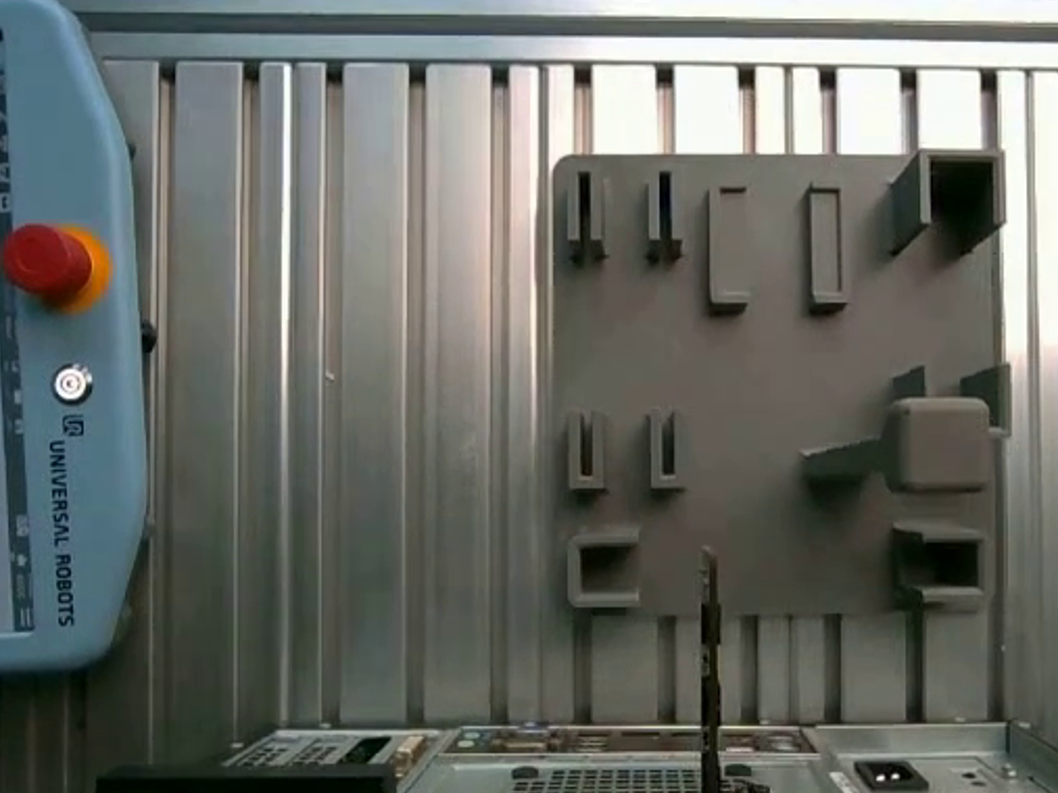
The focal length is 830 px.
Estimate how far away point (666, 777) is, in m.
0.313
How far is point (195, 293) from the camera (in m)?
0.386
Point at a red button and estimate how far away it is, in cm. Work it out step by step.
Pixel: (44, 257)
Edge pixels: (35, 292), (58, 229)
Span in pixels = √((58 − 35)² + (292 − 229)²) = 67 px
Real span ≈ 2.7 cm
Depth = focal length × real span ÷ span in pixels = 830 × 2.7 ÷ 67 = 33.4 cm
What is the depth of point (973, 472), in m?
0.250
